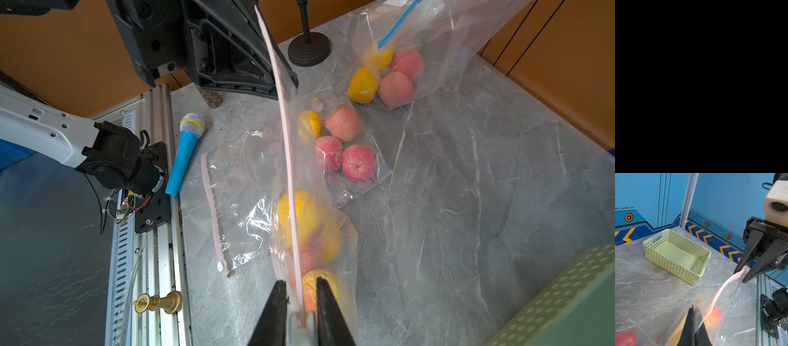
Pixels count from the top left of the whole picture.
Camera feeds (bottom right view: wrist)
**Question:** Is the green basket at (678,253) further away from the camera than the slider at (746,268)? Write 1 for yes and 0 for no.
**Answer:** 1

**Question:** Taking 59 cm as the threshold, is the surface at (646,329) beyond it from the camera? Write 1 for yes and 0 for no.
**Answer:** 0

